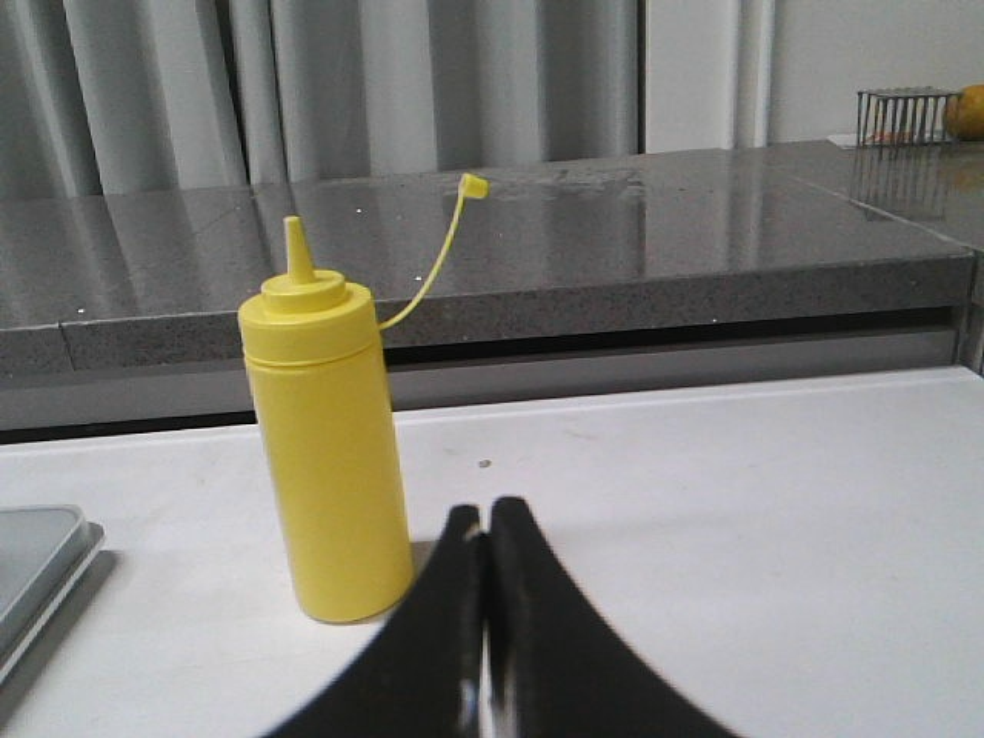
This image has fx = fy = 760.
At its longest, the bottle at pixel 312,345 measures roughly 20.0 centimetres.
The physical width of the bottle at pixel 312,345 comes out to 6.0 centimetres.
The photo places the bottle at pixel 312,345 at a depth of 32.5 centimetres.
